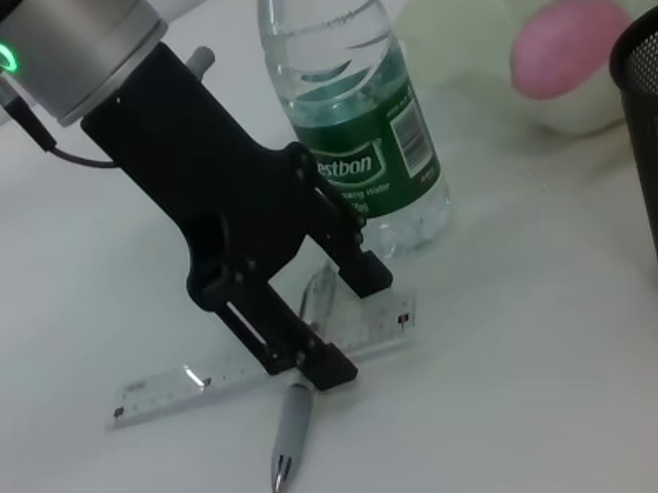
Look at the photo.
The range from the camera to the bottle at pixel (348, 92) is 442mm.
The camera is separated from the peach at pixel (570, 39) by 492mm.
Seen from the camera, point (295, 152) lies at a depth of 408mm.
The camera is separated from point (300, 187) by 400mm.
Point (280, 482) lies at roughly 393mm from the camera.
